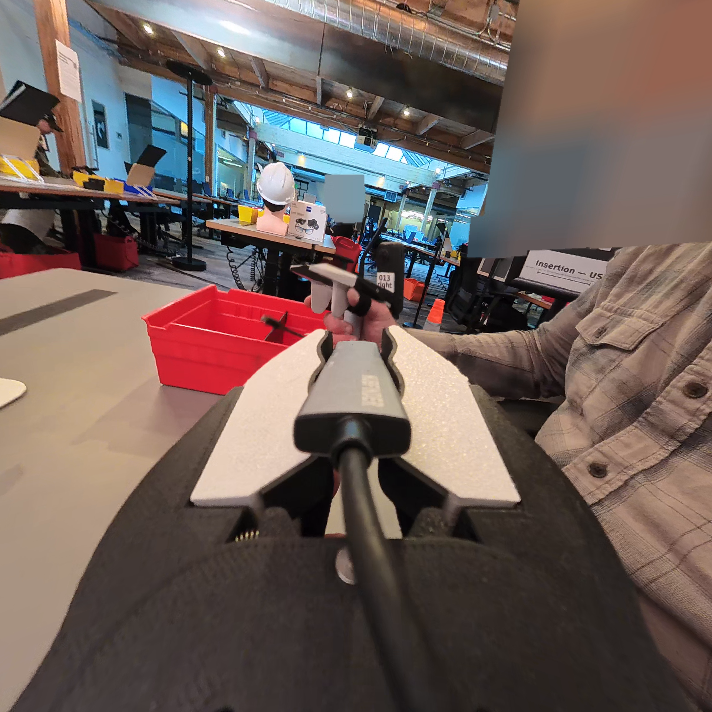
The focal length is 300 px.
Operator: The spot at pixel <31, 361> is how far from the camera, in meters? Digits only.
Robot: 0.411
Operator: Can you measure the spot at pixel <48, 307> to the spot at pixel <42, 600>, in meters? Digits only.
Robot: 0.576
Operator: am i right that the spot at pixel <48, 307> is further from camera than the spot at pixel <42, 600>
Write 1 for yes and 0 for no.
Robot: 1
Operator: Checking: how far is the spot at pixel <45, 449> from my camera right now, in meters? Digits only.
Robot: 0.297
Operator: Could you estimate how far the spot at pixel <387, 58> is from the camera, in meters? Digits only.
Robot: 3.441
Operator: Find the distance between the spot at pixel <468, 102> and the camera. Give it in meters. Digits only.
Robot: 3.678
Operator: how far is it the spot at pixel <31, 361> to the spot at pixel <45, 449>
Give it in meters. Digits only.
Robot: 0.198
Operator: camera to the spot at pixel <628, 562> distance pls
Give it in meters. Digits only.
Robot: 0.224
